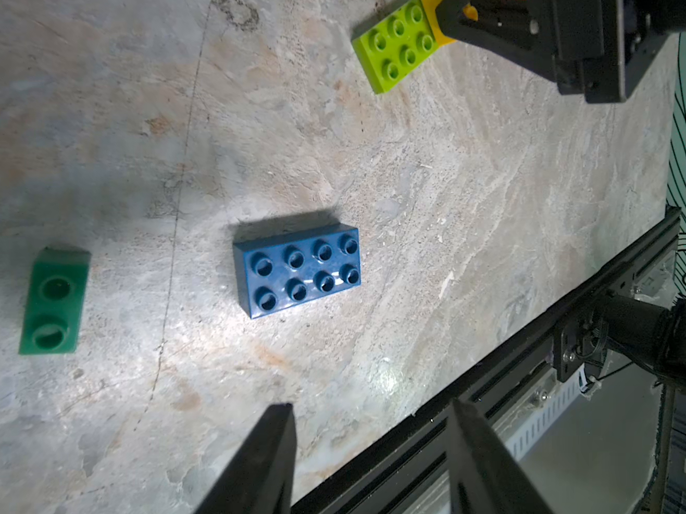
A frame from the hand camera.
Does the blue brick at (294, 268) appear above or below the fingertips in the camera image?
above
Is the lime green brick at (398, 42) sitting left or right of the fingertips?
right
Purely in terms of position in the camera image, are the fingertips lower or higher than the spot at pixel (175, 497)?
higher
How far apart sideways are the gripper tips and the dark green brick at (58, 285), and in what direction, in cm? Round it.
left 11 centimetres
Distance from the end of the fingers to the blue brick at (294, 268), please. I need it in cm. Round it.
9 centimetres
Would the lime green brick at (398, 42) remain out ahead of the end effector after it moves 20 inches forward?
no
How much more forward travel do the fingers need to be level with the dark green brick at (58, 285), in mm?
37 millimetres
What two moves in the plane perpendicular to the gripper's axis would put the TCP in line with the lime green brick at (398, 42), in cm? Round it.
right 2 centimetres, then up 8 centimetres
